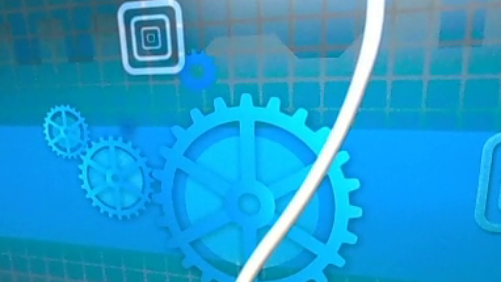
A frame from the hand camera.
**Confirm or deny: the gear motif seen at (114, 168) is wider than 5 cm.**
yep

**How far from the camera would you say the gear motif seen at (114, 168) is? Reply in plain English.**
Approximately 75.2 cm.

